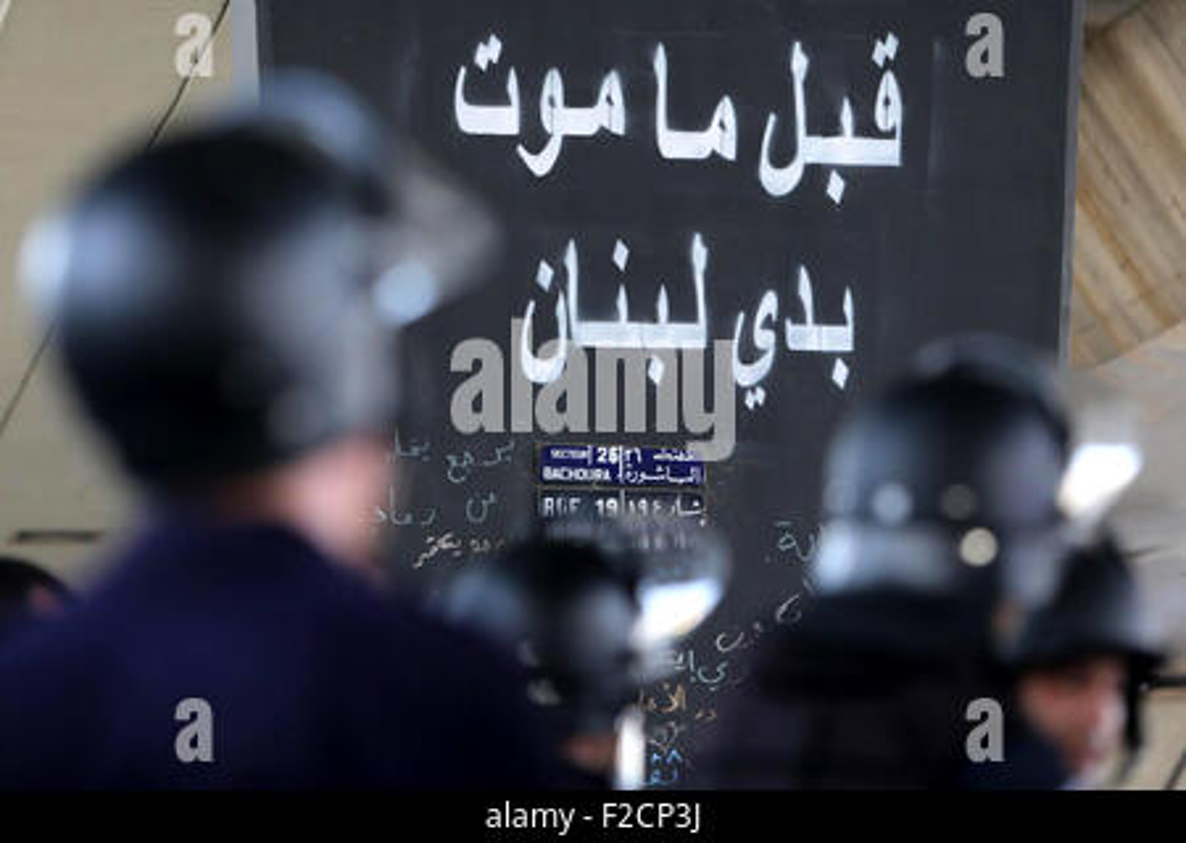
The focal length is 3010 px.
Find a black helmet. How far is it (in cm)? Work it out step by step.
Position in the image: (249, 283)
Opposite edges: (75, 388), (423, 172)
Apparent size = √((423 − 75)² + (388 − 172)²) = 410 px
Real size ≈ 29.0 cm
Distance = focal length × real size / apparent size = 3010 × 29.0 / 410 = 212.9 cm
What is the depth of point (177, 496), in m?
2.127
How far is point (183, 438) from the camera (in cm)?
213.5
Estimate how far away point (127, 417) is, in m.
2.135
